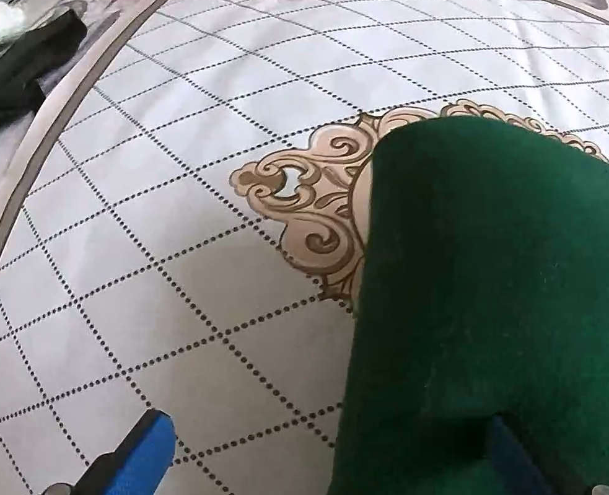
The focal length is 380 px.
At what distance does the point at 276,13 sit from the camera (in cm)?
32.9

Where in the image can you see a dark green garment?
[541, 315]

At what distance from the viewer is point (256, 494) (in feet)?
0.527

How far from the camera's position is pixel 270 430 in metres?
0.177

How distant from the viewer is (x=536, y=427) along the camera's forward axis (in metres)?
0.090

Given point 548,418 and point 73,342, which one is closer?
point 548,418

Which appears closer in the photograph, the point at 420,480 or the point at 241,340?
the point at 420,480

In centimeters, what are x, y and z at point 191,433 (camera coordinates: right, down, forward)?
(-6.3, 9.7, 17.6)

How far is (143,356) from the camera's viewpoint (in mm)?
196

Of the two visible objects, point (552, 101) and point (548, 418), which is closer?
point (548, 418)

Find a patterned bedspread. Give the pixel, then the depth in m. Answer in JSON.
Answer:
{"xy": [199, 190], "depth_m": 0.240}

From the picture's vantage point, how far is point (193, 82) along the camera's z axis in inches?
11.41

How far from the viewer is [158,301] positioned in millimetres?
209

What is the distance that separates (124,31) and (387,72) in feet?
0.996

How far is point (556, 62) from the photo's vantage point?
287 millimetres

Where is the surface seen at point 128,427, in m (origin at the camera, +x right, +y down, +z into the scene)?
(-0.103, 0.097, 0.179)

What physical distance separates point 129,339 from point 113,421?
5.0cm

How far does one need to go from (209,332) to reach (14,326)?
161 mm

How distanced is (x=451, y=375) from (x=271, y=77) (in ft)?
0.866
